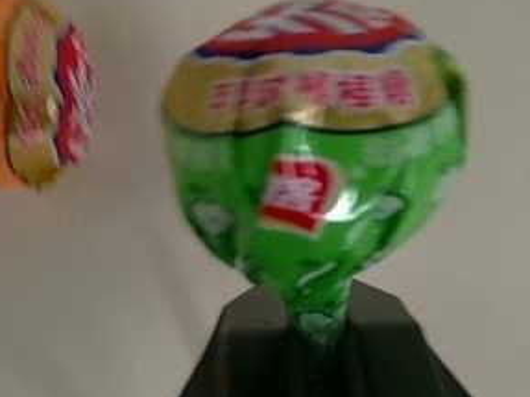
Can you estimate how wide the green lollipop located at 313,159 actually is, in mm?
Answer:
30
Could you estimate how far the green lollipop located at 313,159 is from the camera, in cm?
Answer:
6.8
